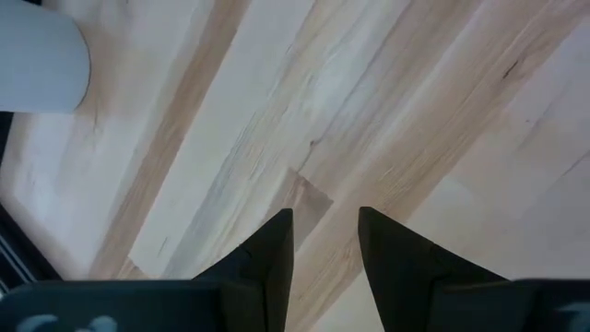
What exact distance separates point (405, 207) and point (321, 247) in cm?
6.6

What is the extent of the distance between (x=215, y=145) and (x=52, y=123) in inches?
8.66

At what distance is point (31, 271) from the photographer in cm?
34.5

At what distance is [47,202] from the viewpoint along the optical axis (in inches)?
13.54

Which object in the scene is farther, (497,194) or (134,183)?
(134,183)

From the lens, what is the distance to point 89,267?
0.327 meters

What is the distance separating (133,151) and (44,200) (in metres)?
0.165

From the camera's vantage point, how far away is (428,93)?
0.176 metres

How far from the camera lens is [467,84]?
16.8cm

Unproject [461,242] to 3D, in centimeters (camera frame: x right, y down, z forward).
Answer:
(9.8, 4.4, 17.8)

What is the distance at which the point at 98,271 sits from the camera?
32.2 centimetres

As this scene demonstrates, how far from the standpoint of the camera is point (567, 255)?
0.159 m

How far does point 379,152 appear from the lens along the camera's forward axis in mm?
191

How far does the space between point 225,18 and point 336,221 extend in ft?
0.561

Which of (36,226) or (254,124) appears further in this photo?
(36,226)

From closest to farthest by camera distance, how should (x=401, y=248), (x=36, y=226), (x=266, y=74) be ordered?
(x=401, y=248) → (x=266, y=74) → (x=36, y=226)

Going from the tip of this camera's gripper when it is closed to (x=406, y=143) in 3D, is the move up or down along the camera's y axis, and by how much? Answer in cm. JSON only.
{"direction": "up", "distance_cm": 3.5}

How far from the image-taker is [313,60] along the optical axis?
201 millimetres

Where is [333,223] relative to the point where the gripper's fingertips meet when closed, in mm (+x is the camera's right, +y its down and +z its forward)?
(15, 19, 100)

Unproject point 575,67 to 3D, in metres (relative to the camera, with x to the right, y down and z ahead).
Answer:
(0.139, -0.051, 0.149)

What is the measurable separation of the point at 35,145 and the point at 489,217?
44.8 cm

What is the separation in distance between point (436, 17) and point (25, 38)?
0.311 m

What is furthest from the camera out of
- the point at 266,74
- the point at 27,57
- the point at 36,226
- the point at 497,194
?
the point at 36,226

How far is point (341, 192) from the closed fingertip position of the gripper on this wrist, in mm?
97

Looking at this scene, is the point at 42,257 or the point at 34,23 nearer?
the point at 34,23

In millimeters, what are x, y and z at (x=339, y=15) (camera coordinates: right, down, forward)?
(27, -99, 190)

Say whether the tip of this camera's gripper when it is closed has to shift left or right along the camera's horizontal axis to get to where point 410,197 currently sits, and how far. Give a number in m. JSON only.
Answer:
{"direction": "right", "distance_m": 0.061}
